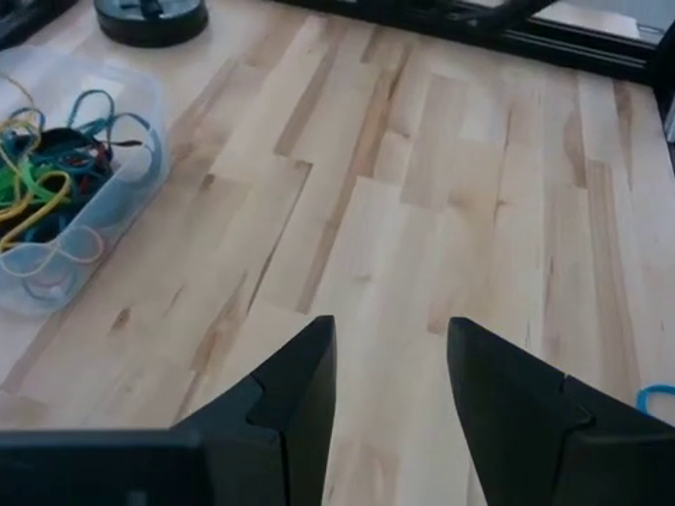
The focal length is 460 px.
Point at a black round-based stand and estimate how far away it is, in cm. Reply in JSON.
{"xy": [144, 23], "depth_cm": 50.3}
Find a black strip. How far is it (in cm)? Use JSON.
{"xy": [13, 30], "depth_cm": 49.1}
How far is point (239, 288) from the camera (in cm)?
34.8
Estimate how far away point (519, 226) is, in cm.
41.2
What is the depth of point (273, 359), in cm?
8.2
